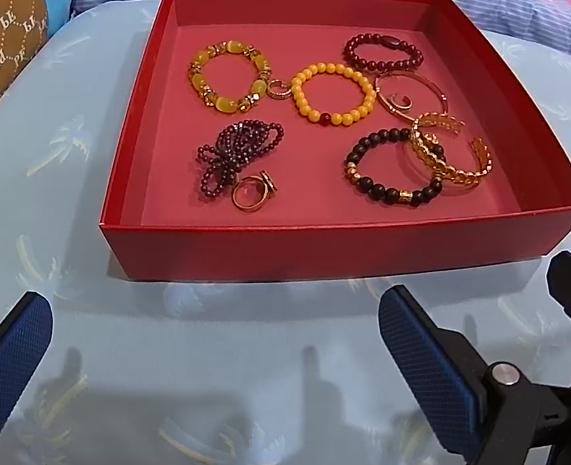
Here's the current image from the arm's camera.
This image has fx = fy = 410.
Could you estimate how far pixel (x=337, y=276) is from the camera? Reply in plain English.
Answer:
About 7.7 inches from the camera.
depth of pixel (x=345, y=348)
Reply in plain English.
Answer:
Roughly 7.1 inches.
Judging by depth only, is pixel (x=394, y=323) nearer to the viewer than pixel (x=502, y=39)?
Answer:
Yes.
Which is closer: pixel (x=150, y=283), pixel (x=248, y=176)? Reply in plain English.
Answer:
Pixel (x=150, y=283) is closest.
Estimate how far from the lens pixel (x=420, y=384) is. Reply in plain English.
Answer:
Around 3.5 inches.
